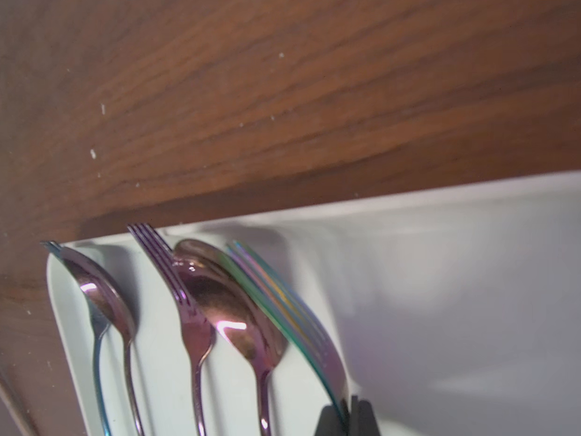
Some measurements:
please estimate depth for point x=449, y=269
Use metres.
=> 0.08 metres
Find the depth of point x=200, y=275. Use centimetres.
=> 10 centimetres
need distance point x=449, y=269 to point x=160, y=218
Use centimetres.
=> 13 centimetres
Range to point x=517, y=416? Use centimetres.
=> 7 centimetres
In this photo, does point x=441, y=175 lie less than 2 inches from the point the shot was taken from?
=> no
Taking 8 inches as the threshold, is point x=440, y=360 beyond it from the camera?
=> no
